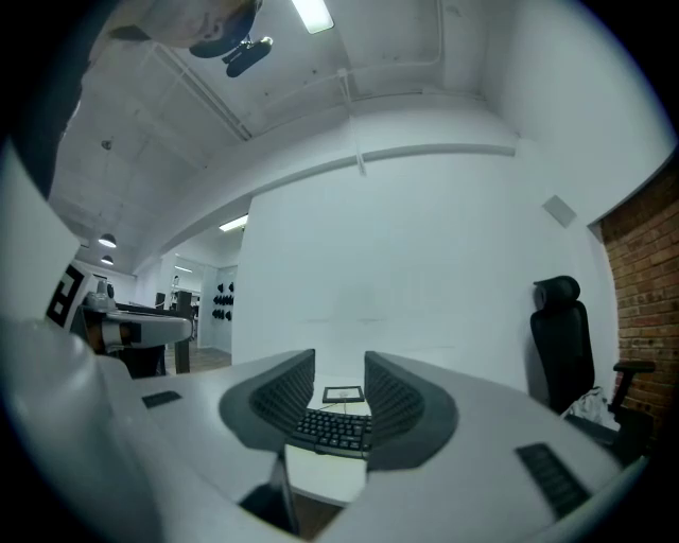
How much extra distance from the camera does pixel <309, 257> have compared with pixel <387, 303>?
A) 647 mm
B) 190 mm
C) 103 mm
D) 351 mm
B
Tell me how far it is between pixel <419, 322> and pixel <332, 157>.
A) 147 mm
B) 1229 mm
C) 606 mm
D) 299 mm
B
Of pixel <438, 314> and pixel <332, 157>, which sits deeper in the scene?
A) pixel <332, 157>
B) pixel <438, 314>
A
